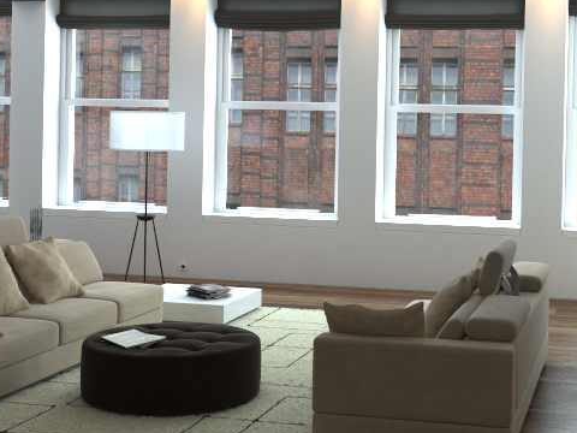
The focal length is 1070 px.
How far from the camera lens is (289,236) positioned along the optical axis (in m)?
10.9

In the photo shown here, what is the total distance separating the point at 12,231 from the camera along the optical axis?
7.73 m

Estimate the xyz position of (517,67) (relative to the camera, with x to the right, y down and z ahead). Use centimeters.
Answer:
(228, -148, 1043)

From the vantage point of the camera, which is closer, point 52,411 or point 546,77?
point 52,411

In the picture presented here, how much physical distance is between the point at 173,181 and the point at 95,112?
1330 mm

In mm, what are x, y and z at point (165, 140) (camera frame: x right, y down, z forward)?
(-1141, -718, 10074)

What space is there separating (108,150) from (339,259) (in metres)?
2.92

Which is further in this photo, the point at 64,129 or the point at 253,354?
the point at 64,129

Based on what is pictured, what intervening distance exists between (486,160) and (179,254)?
333 cm

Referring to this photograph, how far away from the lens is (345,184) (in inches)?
422

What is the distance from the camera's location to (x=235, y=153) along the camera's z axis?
449 inches

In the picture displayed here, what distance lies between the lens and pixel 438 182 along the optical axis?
10.7 metres

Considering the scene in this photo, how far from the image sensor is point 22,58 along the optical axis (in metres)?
11.7

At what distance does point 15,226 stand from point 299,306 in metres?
2.92

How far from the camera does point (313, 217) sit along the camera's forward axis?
11.1 metres

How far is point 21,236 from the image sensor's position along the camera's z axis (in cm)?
781

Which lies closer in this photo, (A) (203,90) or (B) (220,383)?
(B) (220,383)

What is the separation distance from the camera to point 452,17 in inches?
412

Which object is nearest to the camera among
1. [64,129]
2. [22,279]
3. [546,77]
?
[22,279]

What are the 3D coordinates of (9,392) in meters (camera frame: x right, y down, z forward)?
(-1.61, 1.01, 6.50)

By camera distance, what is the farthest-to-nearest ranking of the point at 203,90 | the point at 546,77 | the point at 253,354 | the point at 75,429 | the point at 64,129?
1. the point at 64,129
2. the point at 203,90
3. the point at 546,77
4. the point at 253,354
5. the point at 75,429

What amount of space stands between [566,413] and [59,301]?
3.52m

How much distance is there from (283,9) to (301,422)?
609cm
